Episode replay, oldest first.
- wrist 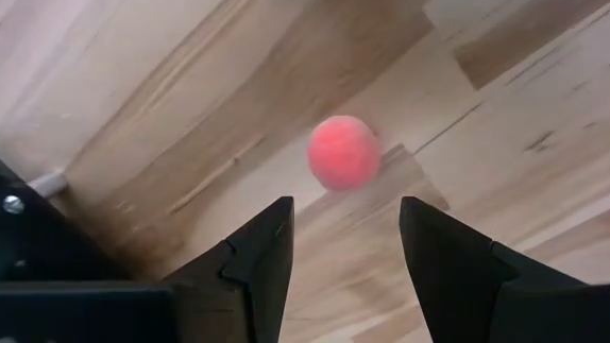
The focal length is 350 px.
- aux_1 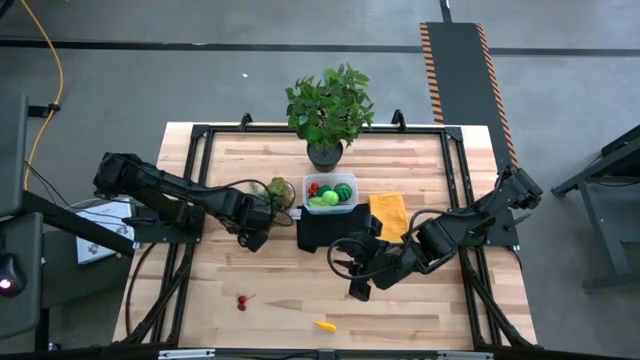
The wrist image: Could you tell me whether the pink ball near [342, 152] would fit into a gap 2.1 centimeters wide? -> no
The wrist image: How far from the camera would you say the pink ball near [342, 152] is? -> 16.4 centimeters
